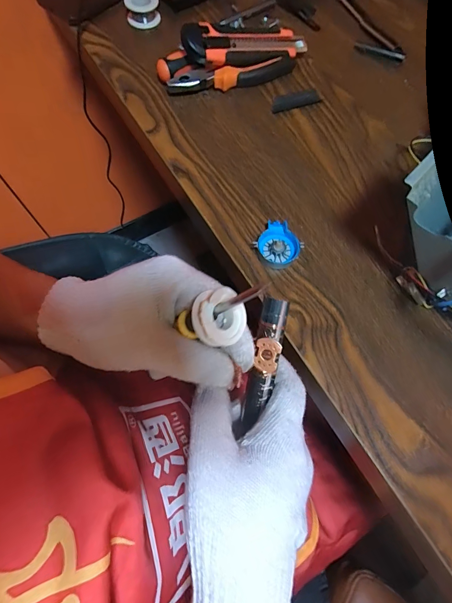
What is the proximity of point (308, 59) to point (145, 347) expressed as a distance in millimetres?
412

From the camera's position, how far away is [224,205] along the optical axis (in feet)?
1.126

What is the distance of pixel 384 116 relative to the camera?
1.266ft

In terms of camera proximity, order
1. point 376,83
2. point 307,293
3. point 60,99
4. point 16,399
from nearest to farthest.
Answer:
1. point 16,399
2. point 307,293
3. point 376,83
4. point 60,99

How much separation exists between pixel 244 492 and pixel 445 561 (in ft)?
0.552

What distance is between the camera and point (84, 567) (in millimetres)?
175

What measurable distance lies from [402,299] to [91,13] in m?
0.536

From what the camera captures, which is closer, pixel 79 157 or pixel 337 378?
pixel 337 378

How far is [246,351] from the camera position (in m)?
0.219

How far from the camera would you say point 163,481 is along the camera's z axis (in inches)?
10.02

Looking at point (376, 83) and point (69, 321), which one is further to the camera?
point (376, 83)

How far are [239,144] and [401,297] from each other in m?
0.236

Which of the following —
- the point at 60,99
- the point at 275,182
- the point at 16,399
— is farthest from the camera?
the point at 60,99

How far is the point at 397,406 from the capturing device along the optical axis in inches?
10.59

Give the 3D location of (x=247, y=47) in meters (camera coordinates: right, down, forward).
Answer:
(0.024, -0.285, 0.370)

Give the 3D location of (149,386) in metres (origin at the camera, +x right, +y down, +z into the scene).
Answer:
(-0.073, 0.081, 0.315)

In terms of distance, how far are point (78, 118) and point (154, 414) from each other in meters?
0.691

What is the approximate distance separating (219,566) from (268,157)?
361mm

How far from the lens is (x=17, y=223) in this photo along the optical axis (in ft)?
2.767

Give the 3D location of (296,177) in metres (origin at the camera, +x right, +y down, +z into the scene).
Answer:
(0.078, -0.136, 0.363)

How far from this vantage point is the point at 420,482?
9.85 inches

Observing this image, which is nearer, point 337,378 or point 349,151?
point 337,378

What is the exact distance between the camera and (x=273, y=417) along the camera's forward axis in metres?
0.223
